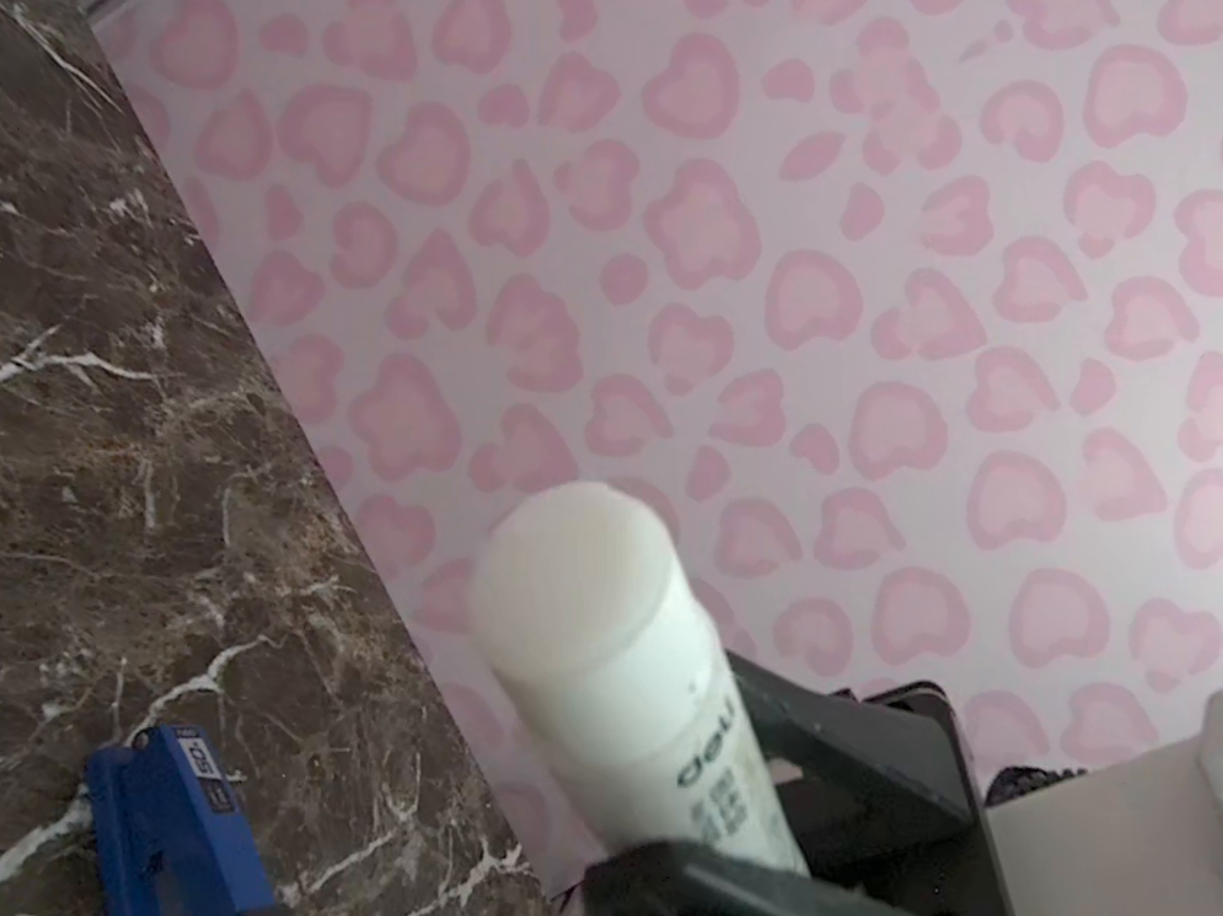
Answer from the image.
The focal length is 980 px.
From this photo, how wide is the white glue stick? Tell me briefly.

My estimate is 23 mm.

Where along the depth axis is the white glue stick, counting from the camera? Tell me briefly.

Around 102 mm.

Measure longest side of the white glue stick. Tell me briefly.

Around 46 mm long.

